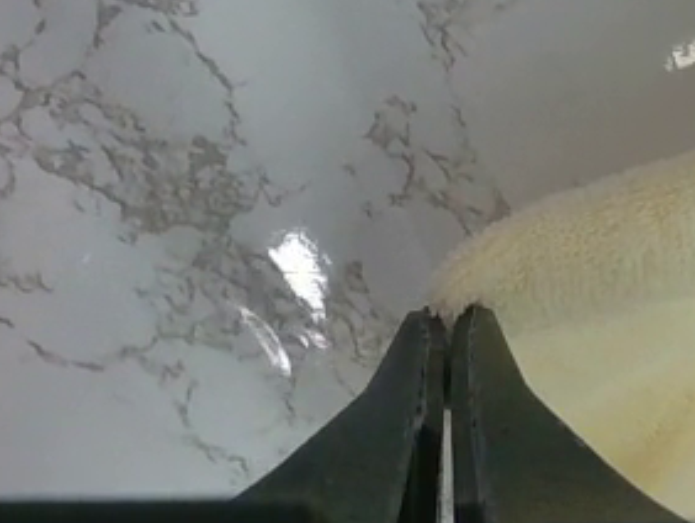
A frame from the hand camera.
Prompt: Tell me whether point (624, 307) is closer to the camera than point (287, 72). Return JSON.
Response: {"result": true}

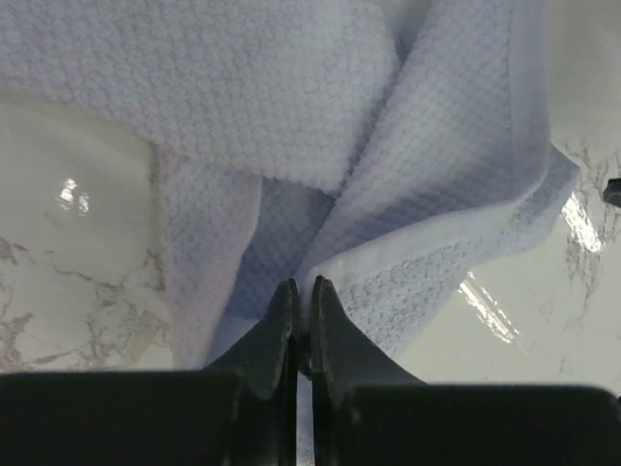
Prompt: Tell me whether point (388, 209) is closer to the camera than point (267, 69). Return JSON.
Response: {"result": false}

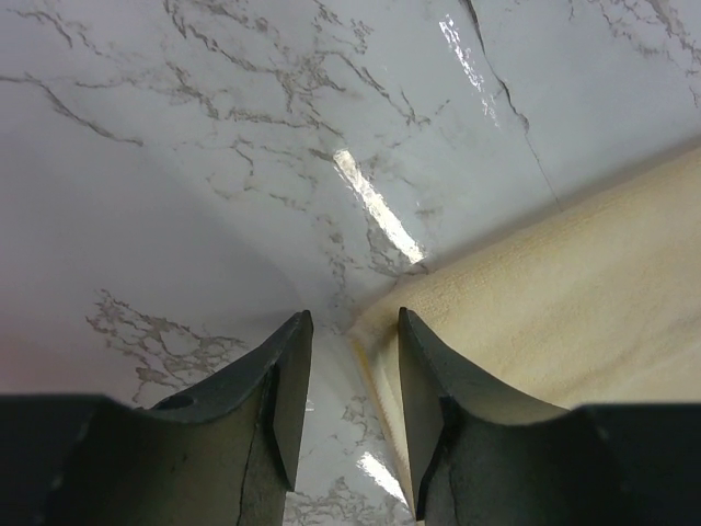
Prompt: Tell me whether point (636, 239) is closer to the camera than point (188, 129). Return JSON.
Response: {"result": false}

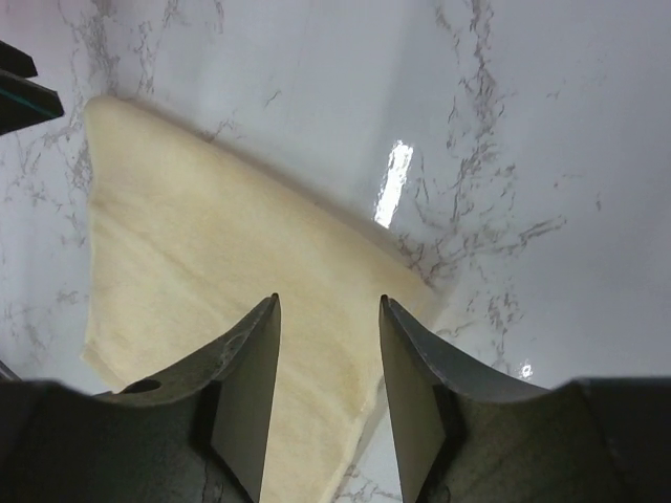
Prompt: Tell me whether point (640, 43) is closer to the camera than point (353, 25). Return JSON.
Response: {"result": true}

